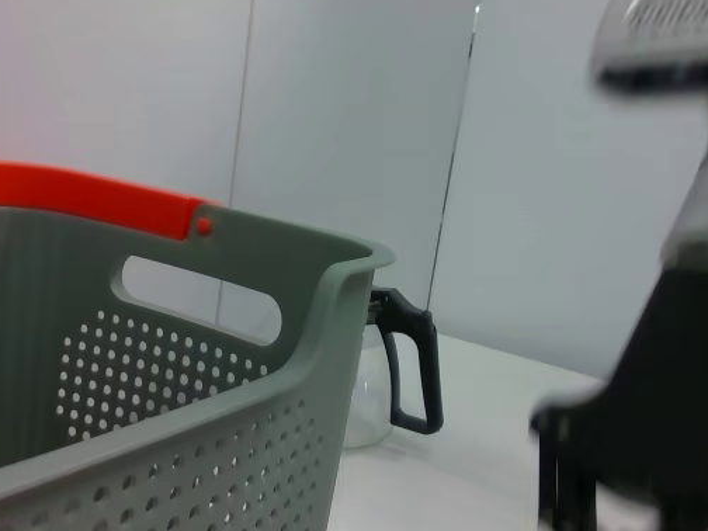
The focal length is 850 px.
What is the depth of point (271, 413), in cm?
30.1
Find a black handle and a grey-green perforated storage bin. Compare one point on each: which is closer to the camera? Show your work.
Black handle: at (392, 313), depth ≈ 62.1 cm
Grey-green perforated storage bin: at (24, 356), depth ≈ 47.9 cm
Compare the depths: 47.9 < 62.1
Answer: grey-green perforated storage bin
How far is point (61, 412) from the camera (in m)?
0.484
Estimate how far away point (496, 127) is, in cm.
96.8
